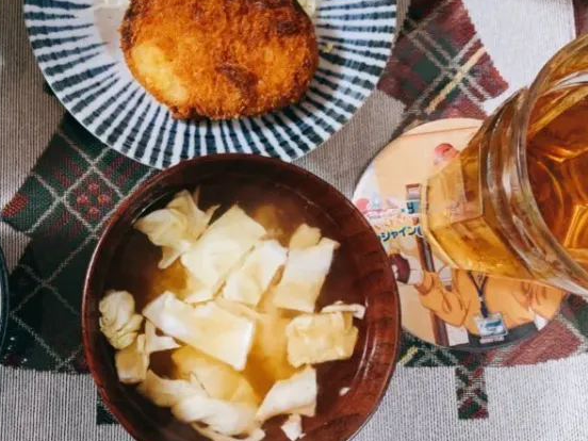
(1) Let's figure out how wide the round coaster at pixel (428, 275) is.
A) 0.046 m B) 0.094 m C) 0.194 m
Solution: B
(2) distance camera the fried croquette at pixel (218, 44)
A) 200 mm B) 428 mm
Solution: B
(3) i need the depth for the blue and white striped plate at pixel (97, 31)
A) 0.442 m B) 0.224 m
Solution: A
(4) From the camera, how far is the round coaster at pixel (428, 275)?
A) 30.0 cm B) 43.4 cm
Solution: B
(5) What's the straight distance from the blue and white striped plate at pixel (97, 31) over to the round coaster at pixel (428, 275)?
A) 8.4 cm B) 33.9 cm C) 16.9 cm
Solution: C
